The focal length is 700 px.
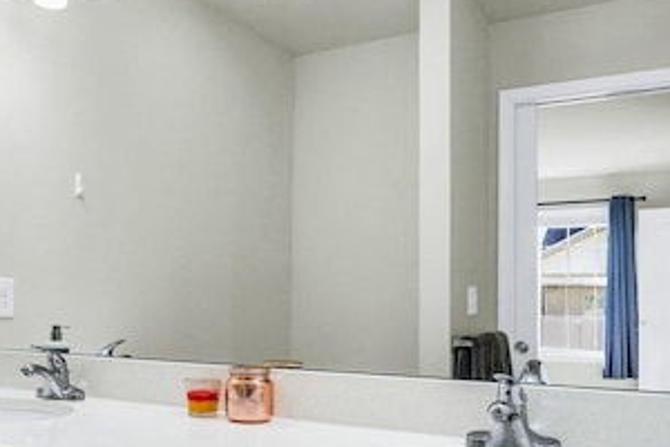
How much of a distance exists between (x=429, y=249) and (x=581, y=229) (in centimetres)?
28

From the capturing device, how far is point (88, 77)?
2.00 metres

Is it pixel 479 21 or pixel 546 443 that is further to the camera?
pixel 479 21

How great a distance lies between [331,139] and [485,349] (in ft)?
1.85

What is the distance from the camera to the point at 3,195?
202 centimetres

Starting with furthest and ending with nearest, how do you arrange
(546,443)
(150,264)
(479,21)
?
(150,264) > (479,21) > (546,443)

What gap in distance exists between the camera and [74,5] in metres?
2.03

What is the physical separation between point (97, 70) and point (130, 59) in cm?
13

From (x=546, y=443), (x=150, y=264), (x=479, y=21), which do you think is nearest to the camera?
(x=546, y=443)

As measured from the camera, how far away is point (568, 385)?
54.2 inches

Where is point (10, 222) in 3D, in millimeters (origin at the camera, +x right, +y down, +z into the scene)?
(-990, -10, 2006)

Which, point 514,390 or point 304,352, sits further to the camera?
point 304,352

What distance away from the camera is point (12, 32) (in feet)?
6.84

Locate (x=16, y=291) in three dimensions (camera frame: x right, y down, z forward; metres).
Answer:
(-0.97, 0.20, 1.98)

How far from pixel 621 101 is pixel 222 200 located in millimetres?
856

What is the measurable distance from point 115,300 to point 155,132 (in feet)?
1.55

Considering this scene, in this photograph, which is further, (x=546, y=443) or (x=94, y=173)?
(x=94, y=173)

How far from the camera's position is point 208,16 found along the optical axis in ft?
6.03

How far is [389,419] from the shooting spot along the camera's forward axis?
148cm

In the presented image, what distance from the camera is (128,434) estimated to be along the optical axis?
129 centimetres

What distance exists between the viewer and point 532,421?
1.37 meters

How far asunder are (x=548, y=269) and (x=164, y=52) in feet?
3.66

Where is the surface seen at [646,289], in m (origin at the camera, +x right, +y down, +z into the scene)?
(0.53, 0.12, 1.36)
